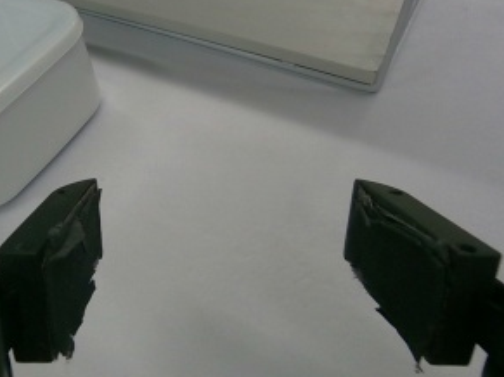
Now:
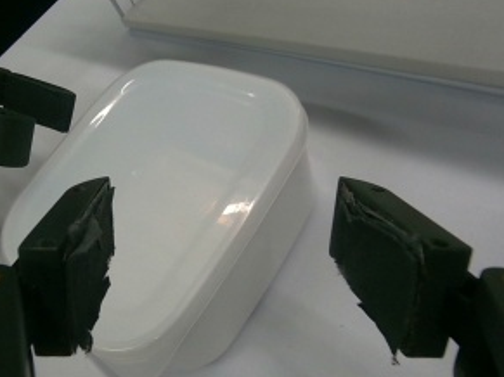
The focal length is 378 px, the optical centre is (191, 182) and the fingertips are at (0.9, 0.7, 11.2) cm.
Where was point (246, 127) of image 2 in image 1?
[38, 26]
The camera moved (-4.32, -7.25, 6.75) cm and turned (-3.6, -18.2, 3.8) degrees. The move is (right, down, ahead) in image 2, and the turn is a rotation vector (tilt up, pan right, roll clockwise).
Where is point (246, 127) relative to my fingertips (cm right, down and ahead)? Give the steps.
Match in image 1: (38, 26)
Lens distortion: small
With the camera's turn undone = (38, 26) rotated by (3.6, 18.2, -3.8) degrees = (153, 17)
Parallax in y = 17 − 127 = -110 px
Pixels from centre = 17 − 182 = -165 px
Depth = (focal length × move down − pixels from centre × move ahead) ÷ parallax = (378 × (-7.25) − (-165) × 6.75) ÷ (-110) = (-2740.5 − (-1113.75)) ÷ (-110) = -1626.75 ÷ (-110) = 14.8 cm
Right of the camera = (x − centre x) × depth ÷ focal length = (246 − 191) × 14.8 ÷ 378 = 2.2 cm
Down from the camera = (y − centre y) × depth ÷ focal length = (127 − 182) × 14.8 ÷ 378 = -2.2 cm
Offset = (right, down, depth) − fingertips = (2.2, -2.2, 14.8) − (0.9, 0.7, 11.2) = (1.3, -2.9, 3.6) cm
Is that point where the fingertips would close? no
